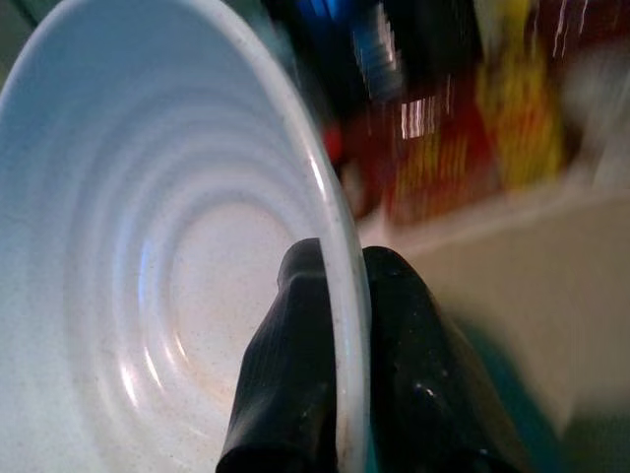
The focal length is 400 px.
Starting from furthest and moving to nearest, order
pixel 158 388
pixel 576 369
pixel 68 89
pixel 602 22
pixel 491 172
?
pixel 491 172 > pixel 602 22 > pixel 576 369 > pixel 158 388 > pixel 68 89

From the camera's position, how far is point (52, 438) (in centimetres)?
13.8

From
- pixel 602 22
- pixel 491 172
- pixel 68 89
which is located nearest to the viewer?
pixel 68 89

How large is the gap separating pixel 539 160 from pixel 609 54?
3.49 inches

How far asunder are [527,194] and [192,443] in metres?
0.340

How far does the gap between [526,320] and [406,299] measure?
0.789ft

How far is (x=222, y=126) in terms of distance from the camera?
0.370 ft

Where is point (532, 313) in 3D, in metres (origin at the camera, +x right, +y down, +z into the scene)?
(0.145, 0.055, 0.268)

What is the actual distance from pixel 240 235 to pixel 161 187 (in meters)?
0.034

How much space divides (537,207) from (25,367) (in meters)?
0.375

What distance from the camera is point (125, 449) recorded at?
13.5 centimetres

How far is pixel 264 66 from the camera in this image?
0.061m

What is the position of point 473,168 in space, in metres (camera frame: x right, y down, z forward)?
(0.141, -0.055, 0.358)

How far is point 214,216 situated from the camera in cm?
13.1

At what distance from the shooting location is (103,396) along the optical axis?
0.144 meters

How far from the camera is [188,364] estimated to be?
140 millimetres

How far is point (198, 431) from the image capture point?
0.432ft

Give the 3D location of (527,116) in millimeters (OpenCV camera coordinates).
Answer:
(175, -94, 331)

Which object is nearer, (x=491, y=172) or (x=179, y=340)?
(x=179, y=340)

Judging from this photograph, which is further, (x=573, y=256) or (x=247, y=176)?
(x=573, y=256)

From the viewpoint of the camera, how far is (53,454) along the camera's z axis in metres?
0.136

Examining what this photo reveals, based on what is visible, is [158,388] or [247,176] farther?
[158,388]
